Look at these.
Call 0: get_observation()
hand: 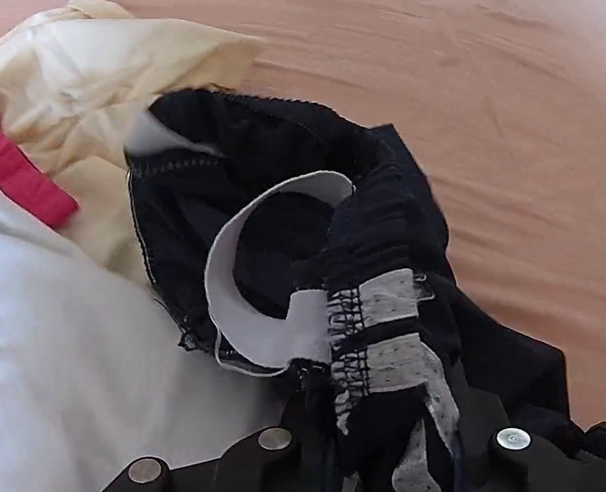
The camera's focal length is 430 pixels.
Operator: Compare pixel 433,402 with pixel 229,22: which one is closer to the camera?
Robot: Pixel 433,402
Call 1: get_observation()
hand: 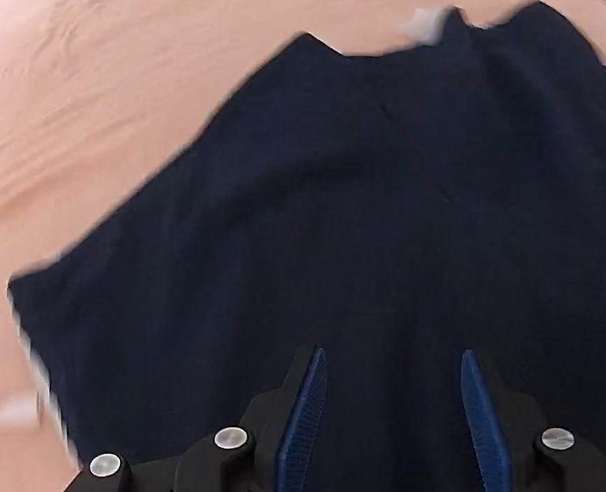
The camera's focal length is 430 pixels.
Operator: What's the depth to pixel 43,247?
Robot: 9.2 inches
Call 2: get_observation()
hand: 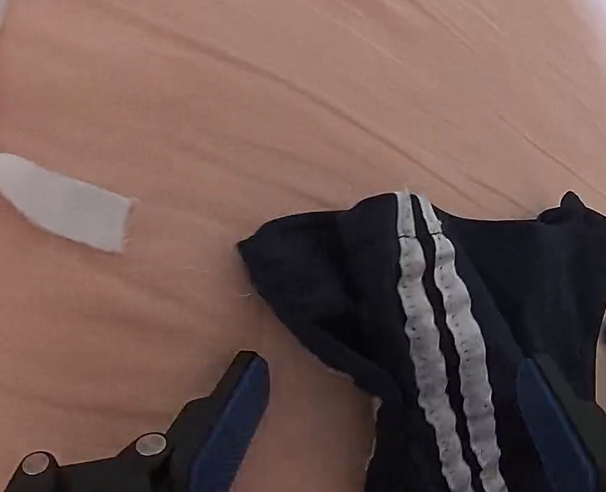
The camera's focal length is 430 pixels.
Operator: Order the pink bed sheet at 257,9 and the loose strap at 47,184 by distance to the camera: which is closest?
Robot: The loose strap
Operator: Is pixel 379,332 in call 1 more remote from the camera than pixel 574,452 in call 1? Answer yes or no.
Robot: Yes
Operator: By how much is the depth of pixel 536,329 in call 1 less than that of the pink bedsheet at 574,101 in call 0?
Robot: 8.9 inches
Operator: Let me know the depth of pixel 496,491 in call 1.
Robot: 2.6 inches
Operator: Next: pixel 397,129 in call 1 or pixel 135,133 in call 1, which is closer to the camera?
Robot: Pixel 397,129 in call 1
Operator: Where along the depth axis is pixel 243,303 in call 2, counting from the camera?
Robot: 5.1 inches
